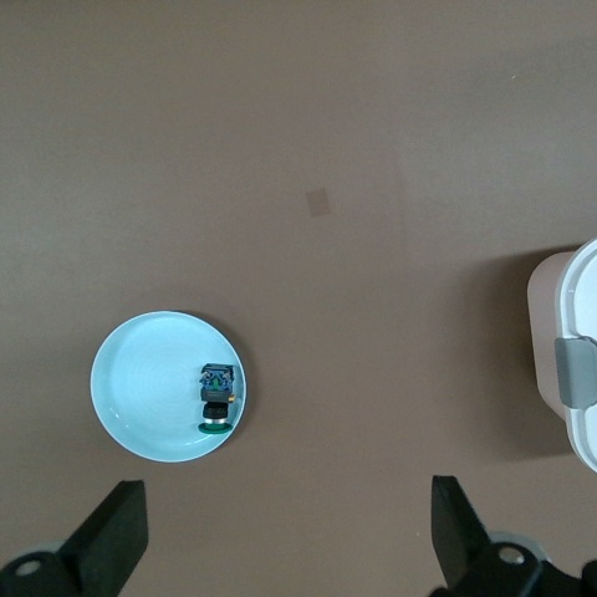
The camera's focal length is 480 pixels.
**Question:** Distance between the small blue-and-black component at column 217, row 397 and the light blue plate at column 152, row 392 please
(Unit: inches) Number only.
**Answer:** 3.6

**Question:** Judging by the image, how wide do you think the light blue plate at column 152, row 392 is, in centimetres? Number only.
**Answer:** 18.2

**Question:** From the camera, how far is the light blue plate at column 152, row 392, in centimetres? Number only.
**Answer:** 58.6

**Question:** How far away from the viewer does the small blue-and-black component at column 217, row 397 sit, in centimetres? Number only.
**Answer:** 55.6

